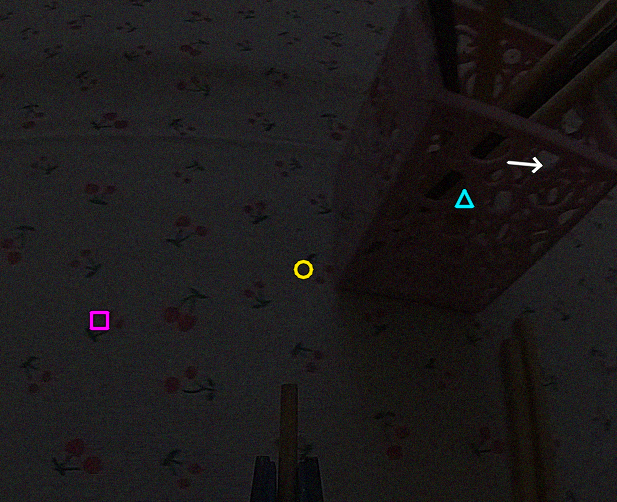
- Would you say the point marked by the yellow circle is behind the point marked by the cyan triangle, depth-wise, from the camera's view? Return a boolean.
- True
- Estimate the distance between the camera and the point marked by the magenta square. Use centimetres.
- 17.2 centimetres.
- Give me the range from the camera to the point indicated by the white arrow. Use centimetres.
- 14.5 centimetres.
